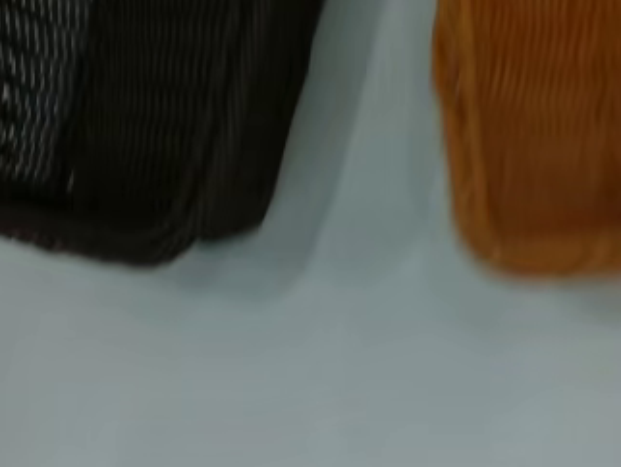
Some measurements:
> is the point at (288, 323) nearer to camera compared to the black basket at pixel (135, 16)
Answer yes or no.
yes
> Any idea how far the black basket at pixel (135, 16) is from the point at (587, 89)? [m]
0.28
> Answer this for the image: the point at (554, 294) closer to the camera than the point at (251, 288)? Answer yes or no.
yes
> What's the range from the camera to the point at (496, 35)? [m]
0.49
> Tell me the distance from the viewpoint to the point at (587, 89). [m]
0.51
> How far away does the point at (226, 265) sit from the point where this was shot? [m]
0.61
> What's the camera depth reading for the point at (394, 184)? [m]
0.56
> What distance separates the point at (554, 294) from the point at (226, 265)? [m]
0.18
